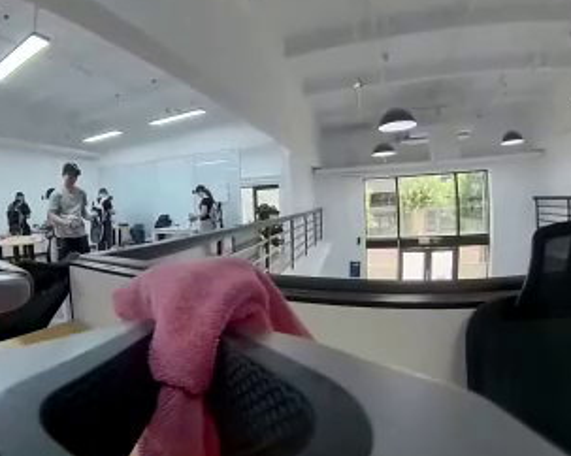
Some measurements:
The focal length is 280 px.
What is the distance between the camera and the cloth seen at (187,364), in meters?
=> Its depth is about 0.086 meters.
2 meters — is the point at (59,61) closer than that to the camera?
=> No.
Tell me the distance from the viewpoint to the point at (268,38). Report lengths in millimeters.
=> It's 3463 millimeters away.
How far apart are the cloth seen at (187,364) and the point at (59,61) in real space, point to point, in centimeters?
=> 516.3 centimeters or so.
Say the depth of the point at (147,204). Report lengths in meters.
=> 5.851 meters or so.
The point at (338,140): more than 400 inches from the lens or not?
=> No.
